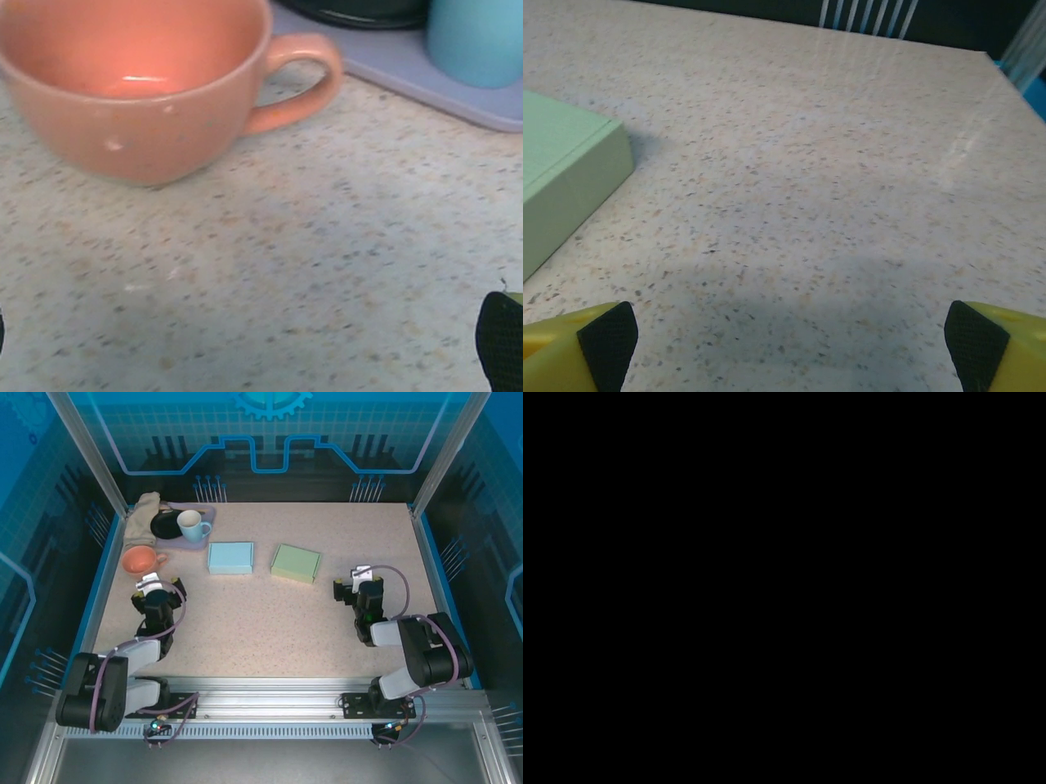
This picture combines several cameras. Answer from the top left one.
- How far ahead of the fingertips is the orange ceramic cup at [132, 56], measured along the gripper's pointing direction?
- 178 mm
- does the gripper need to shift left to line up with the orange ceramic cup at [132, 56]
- yes
